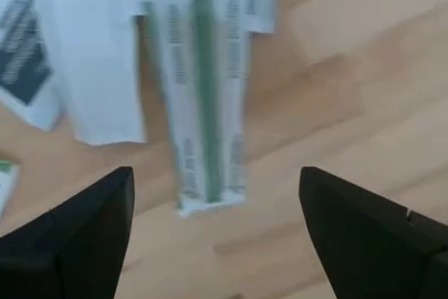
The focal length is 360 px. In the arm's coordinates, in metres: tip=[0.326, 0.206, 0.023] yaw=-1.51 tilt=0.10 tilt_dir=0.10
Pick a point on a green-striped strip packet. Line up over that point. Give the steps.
Green-striped strip packet: pixel (204, 110)
Going straight down, the gripper lands at: (215, 151)
Gap right in the picture ≈ -0.004 m
Gap up in the picture ≈ 0.017 m
Picture right, in the arm's axes = (cos(yaw), sin(yaw)) = (cos(-1.51), sin(-1.51)) = (0.061, -0.998)
Picture up, in the arm's axes = (-sin(yaw), cos(yaw)) = (0.998, 0.061)
Move = gap right × picture right + gap up × picture up = -0.004 × (0.061, -0.998) + 0.017 × (0.998, 0.061) = (0.017, 0.005) m
Target = tip + move = (0.326, 0.206) + (0.017, 0.005) = (0.343, 0.211) m
Length of the move = √(0.017² + 0.005²) = 0.018 m
Already lined up (within 0.02 m)? 0.018 < 0.02, so yes
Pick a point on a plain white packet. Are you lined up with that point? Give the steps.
Plain white packet: pixel (85, 42)
Going straight down, the gripper lands at: (215, 151)
Gap right in the picture ≈ -0.047 m
Gap up in the picture ≈ 0.042 m
Picture right, in the arm's axes = (cos(yaw), sin(yaw)) = (cos(-1.51), sin(-1.51)) = (0.061, -0.998)
Picture up, in the arm's axes = (-sin(yaw), cos(yaw)) = (0.998, 0.061)
Move = gap right × picture right + gap up × picture up = -0.047 × (0.061, -0.998) + 0.042 × (0.998, 0.061) = (0.039, 0.049) m
Target = tip + move = (0.326, 0.206) + (0.039, 0.049) = (0.365, 0.255) m
Length of the move = √(0.039² + 0.049²) = 0.063 m
Lined up (within 0.02 m)? 0.063 ≥ 0.02, so no
